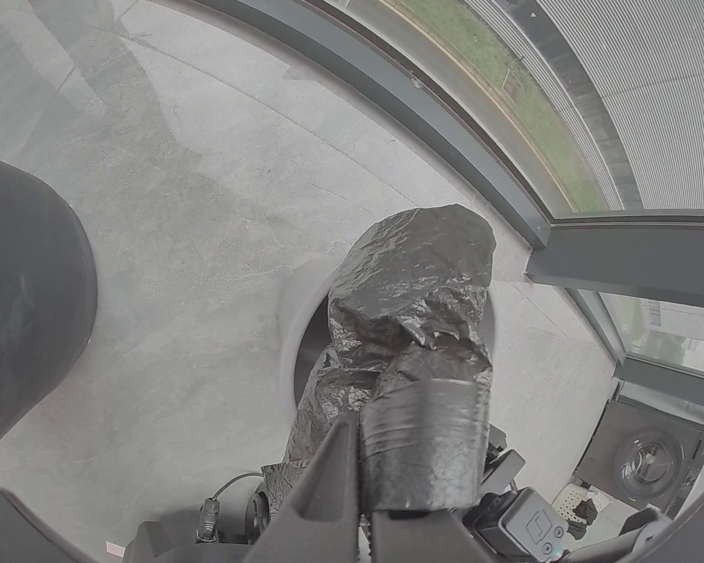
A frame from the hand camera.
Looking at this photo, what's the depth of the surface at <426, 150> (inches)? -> 18.1 inches
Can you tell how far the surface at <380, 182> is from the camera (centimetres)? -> 43.6 centimetres
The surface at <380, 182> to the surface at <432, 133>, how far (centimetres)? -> 13.7 centimetres
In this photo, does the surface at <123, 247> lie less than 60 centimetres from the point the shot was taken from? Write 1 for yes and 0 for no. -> 1
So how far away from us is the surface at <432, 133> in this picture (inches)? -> 16.7 inches
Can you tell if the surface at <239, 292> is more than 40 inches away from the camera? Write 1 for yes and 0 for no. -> 0
